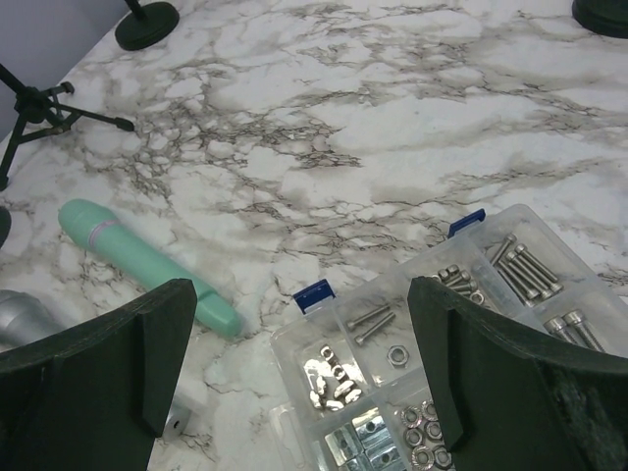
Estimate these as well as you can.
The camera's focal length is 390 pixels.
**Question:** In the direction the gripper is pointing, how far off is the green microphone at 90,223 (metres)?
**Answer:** Approx. 0.164m

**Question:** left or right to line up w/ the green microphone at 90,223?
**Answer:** Left

